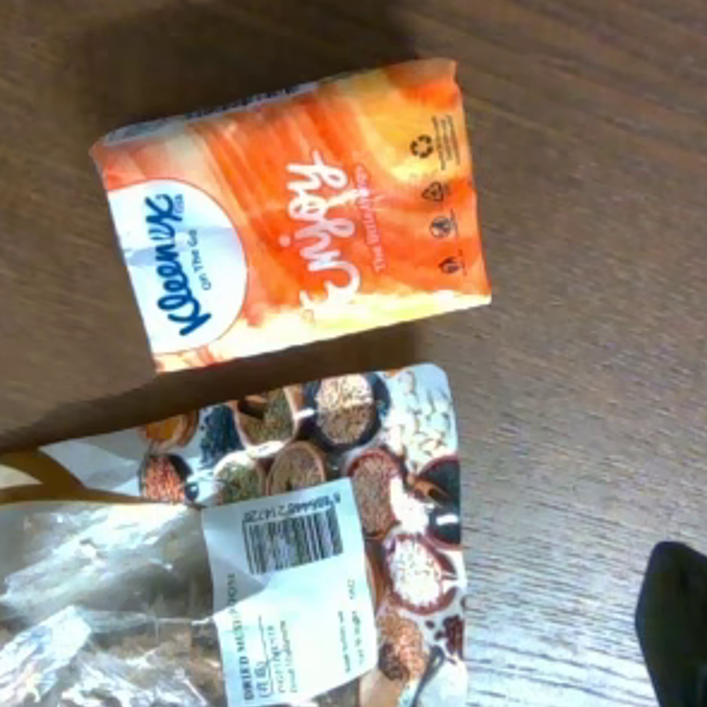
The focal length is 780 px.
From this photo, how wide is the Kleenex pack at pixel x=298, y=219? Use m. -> The Kleenex pack at pixel x=298, y=219 is roughly 0.051 meters across.
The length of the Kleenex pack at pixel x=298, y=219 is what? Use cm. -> The maximum extent of the Kleenex pack at pixel x=298, y=219 is roughly 7.3 centimeters.
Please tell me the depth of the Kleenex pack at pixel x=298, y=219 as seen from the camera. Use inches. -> Measured from the camera, the Kleenex pack at pixel x=298, y=219 is 6.2 inches away.
